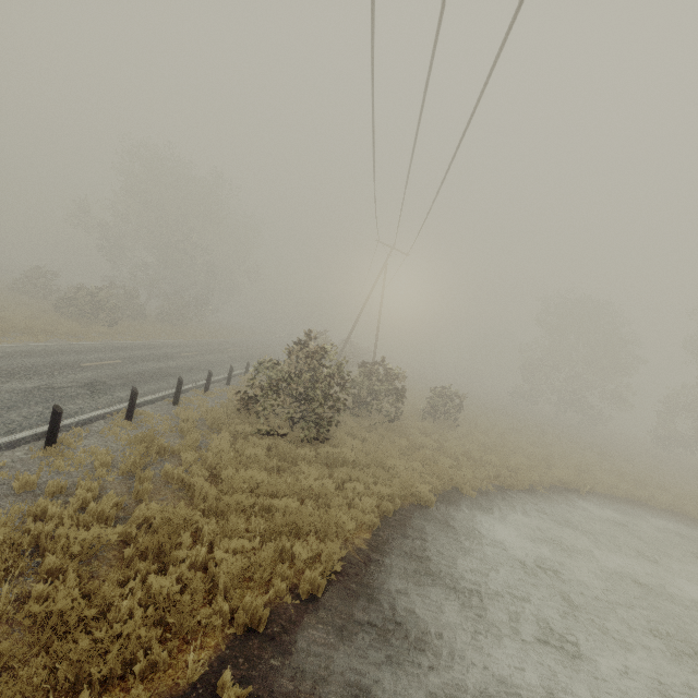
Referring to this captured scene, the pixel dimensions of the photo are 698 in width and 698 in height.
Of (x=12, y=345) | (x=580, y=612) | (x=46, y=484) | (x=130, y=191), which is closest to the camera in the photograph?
(x=46, y=484)

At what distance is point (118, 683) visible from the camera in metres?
3.85

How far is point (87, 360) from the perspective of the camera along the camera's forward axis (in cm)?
1464

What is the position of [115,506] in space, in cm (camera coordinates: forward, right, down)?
(627, -421, 283)

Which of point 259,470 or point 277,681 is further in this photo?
point 259,470

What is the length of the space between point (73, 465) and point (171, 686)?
17.3ft

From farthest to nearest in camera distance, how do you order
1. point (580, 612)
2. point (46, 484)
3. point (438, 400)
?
point (438, 400) > point (580, 612) > point (46, 484)

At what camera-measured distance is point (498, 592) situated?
734cm

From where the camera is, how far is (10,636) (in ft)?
12.9

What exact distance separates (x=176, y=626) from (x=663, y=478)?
28.9 meters

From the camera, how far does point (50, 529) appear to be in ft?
17.0

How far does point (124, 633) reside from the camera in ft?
12.5

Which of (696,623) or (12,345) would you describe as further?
(12,345)

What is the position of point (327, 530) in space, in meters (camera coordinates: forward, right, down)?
(7.28, -0.44, 3.79)

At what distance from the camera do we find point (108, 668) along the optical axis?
12.4 feet

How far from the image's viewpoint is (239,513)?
7.01 m

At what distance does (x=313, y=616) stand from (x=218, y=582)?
1559mm

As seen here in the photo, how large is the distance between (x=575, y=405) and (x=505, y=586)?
3389cm

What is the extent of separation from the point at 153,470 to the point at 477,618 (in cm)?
735

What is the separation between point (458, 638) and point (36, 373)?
13962mm

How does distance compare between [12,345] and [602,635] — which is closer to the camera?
[602,635]

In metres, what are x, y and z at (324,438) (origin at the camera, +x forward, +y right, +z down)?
(11.50, -0.81, 2.96)

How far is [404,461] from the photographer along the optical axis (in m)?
12.6
